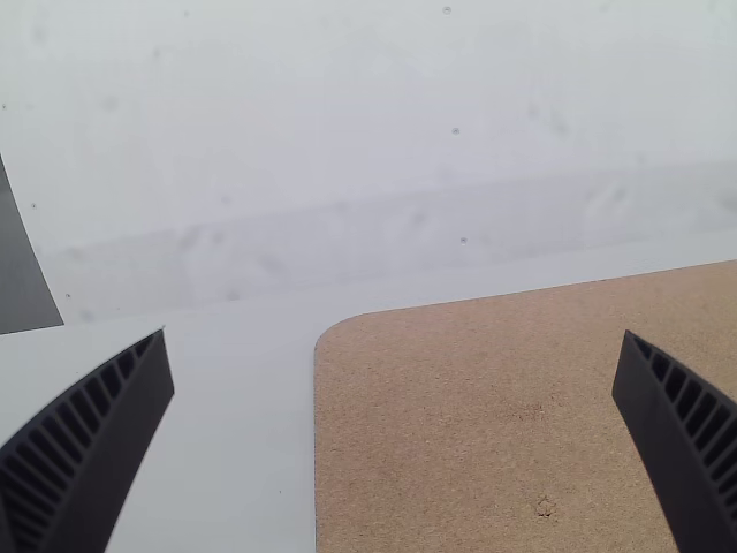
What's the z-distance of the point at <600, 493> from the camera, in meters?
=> 0.310 meters.
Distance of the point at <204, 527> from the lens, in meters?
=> 0.320 meters.
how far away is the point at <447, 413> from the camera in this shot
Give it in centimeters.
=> 37.5 centimeters.
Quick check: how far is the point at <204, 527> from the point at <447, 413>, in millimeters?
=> 161 millimeters.
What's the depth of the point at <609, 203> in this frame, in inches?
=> 31.5 inches.
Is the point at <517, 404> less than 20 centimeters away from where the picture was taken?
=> Nope.
